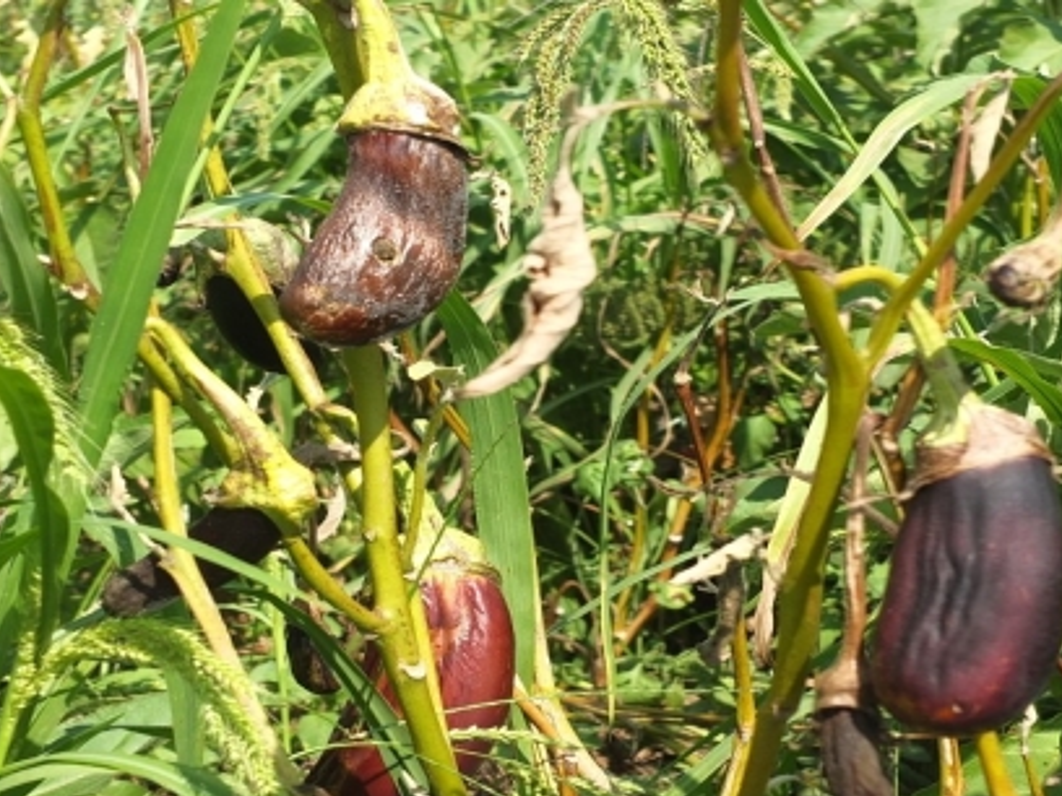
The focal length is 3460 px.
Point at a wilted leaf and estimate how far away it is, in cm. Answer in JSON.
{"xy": [545, 290], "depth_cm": 110.5}
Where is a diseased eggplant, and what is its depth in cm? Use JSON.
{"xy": [974, 581], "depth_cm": 109.1}
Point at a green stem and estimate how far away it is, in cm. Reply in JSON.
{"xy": [966, 212], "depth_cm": 109.2}
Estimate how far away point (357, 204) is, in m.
1.29
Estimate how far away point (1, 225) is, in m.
1.30
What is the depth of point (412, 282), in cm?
128.8
